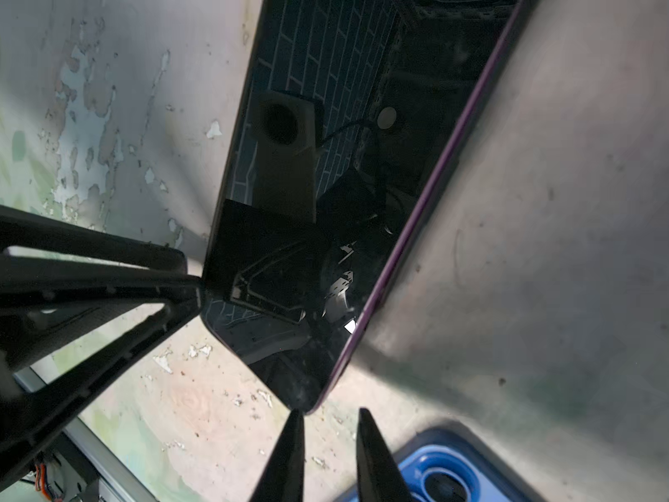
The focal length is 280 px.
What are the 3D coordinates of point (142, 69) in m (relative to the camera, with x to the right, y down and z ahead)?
(-0.087, -0.077, 0.129)

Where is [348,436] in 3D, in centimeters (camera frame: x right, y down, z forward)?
(0.6, 7.6, 12.1)

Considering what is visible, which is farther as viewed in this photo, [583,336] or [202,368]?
[202,368]

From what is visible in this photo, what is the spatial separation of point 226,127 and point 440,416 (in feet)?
0.439

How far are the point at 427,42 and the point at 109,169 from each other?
0.164m

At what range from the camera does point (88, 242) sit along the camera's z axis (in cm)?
9.5

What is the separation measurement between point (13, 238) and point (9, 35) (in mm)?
167

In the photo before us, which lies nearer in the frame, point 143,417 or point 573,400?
point 573,400

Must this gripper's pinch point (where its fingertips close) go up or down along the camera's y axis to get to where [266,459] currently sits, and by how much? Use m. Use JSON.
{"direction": "down", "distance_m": 0.049}

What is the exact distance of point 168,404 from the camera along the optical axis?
0.564 ft

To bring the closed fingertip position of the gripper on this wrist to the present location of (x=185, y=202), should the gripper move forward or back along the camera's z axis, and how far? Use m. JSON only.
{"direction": "forward", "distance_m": 0.041}

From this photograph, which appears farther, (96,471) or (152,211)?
(96,471)

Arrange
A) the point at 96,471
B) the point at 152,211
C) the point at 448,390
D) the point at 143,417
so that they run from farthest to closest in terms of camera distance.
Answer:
the point at 96,471, the point at 143,417, the point at 152,211, the point at 448,390

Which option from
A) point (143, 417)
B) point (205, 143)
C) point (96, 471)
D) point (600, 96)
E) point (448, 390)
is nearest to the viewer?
point (600, 96)

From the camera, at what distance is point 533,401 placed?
0.090 meters

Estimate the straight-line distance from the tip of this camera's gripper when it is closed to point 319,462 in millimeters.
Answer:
55

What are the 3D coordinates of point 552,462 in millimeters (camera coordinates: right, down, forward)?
(70, 64, 91)

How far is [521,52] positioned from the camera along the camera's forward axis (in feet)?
0.251

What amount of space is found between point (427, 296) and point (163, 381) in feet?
0.549

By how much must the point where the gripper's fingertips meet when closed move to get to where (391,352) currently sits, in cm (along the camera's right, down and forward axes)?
(2.5, -1.9, 1.4)

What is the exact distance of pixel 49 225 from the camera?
0.089 metres

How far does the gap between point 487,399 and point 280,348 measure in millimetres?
74

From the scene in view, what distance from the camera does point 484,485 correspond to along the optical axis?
0.093 m

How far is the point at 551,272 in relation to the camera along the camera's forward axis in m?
0.082

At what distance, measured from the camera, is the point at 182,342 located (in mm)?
154

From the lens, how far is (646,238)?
73 mm
